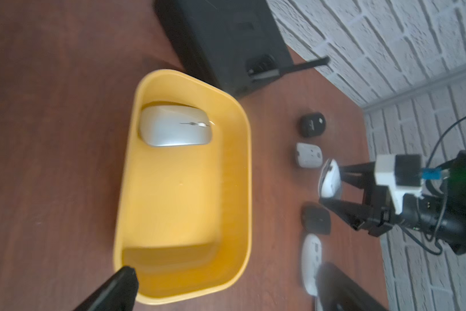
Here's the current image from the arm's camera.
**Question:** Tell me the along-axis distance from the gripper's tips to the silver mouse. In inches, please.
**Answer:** 7.7 inches

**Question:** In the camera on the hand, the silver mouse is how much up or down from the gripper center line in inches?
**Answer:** up 0.4 inches

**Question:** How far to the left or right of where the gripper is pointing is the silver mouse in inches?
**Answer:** left 2.9 inches

